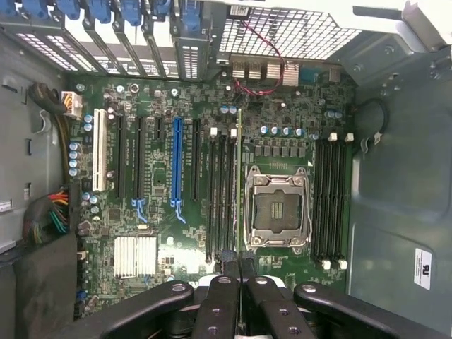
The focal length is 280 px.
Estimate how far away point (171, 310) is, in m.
0.093
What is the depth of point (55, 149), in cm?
28.5
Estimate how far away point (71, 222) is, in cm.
28.2
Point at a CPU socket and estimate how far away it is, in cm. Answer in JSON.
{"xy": [277, 199], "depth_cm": 32.4}
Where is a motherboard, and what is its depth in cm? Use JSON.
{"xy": [192, 172], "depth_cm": 31.3}
